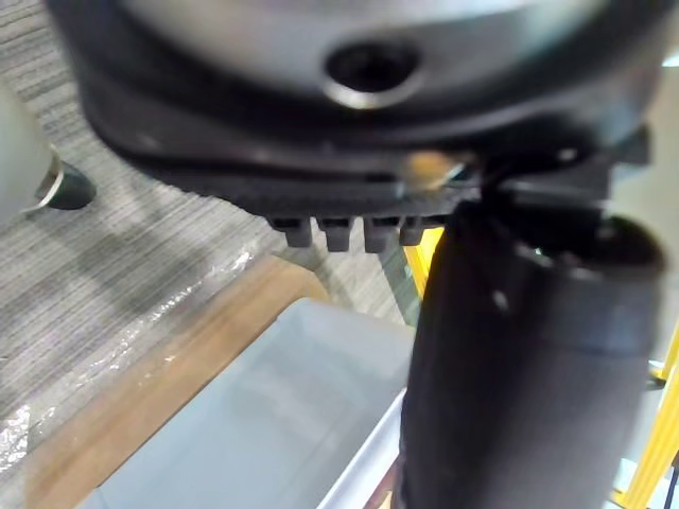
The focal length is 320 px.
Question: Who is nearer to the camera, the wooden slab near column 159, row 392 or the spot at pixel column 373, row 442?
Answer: the spot at pixel column 373, row 442

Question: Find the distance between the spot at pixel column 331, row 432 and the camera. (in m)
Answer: 0.330m

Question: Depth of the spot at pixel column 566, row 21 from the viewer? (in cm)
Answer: 3.6cm

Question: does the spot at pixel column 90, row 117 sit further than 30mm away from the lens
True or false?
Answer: true

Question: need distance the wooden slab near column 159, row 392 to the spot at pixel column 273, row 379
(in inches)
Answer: 9.3in

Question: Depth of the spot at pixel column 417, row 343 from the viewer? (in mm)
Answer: 63mm

